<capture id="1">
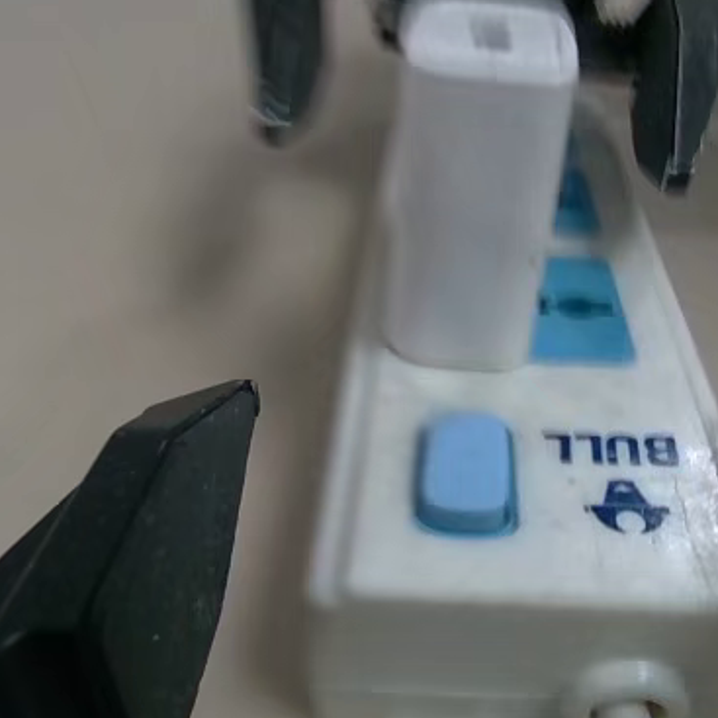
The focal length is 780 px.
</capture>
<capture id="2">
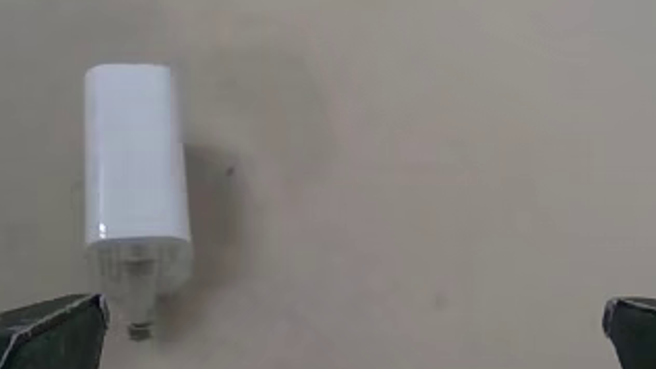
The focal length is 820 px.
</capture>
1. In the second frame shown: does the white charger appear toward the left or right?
left
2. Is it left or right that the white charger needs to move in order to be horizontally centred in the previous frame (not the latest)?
left
